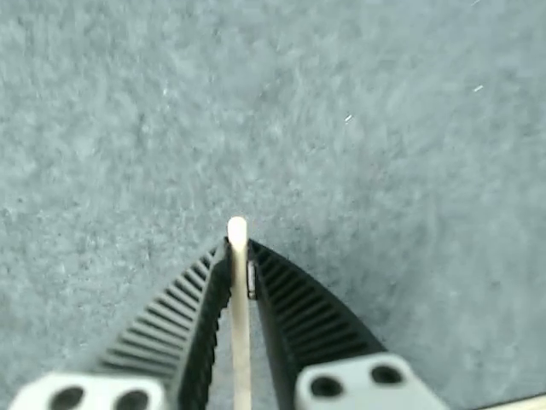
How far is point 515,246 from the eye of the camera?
0.703 feet

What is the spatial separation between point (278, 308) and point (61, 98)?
151 mm

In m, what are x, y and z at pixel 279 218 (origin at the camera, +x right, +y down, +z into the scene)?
(0.004, 0.007, 0.195)

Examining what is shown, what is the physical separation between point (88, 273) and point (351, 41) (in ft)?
0.58

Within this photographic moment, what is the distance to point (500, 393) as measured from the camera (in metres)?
0.21

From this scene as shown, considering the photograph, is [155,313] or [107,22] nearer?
[155,313]

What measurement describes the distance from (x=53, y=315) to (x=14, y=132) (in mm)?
86

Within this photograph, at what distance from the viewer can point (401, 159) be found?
206 mm

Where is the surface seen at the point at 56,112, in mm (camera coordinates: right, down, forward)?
(-101, -44, 182)

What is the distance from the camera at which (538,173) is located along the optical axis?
21.8 cm

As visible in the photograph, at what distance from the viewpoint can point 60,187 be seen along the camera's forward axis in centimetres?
18.1

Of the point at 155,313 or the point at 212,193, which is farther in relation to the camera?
the point at 212,193

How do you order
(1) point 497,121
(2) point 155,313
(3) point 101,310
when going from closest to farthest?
(2) point 155,313 < (3) point 101,310 < (1) point 497,121

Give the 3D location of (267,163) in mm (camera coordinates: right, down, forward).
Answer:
(-2, -21, 195)

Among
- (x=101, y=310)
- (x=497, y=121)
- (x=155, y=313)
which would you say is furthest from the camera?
(x=497, y=121)

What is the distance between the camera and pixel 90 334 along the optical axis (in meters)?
0.18

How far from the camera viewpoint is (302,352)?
8.3cm

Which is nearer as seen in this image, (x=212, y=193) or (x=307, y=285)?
(x=307, y=285)

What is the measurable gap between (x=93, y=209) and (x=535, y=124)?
0.24 metres

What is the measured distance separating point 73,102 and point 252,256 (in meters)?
0.12

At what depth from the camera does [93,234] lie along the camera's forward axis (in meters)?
0.18

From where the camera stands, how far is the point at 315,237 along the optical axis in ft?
0.65

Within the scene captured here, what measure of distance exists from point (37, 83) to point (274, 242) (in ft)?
0.44
